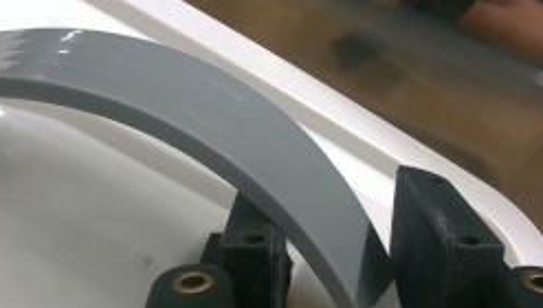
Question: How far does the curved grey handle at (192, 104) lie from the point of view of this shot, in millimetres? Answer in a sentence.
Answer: Seen from the camera, the curved grey handle at (192, 104) lies at a depth of 90 millimetres.

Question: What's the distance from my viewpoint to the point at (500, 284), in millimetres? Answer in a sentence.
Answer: The point at (500, 284) appears at a camera distance of 70 millimetres.

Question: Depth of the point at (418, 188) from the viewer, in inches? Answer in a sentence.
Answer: The distance between the lens and the point at (418, 188) is 3.7 inches.

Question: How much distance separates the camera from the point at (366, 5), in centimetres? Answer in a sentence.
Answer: The distance between the lens and the point at (366, 5) is 21.3 centimetres.

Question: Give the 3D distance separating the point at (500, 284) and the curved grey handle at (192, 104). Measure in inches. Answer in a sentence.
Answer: As the crow flies, the point at (500, 284) to the curved grey handle at (192, 104) is 2.4 inches.

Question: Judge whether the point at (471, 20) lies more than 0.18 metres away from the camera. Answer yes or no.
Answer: Yes.

